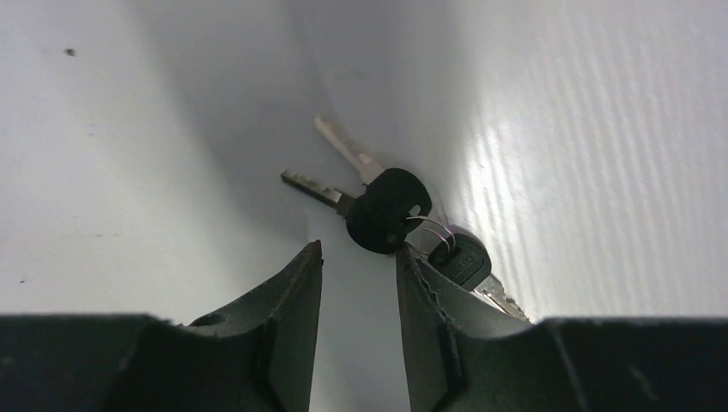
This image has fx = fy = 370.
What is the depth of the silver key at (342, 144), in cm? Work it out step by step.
Physical span ≈ 3.2 cm
Endpoints: (315, 117), (375, 177)
Span in the image = √((375 - 315)² + (177 - 117)²) = 85 px
Depth = focal length · physical span / span in the image = 370 · 3.2 / 85 = 13.9 cm
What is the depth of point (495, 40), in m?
0.12
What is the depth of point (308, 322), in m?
0.11
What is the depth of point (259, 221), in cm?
15.8
